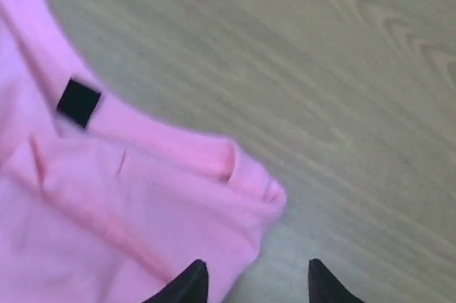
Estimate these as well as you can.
Moving sideways at a steady speed, the pink cloth @ [56, 224] would exit the picture quickest by heading which way, left or right?
Answer:
Left.
For a grab at the centre of this view, which way would the grab be too far relative to the black tag @ [77, 104], left or right?
Answer:
Right.
If the gripper moved a little to the right in this view, would it get closer to the black tag @ [77, 104]?
Answer:
No.
In a 1x2 grid whose cells are indexed by increasing x, which cell contains the pink cloth @ [56, 224], column 0 or column 1?
Answer:
Column 0.
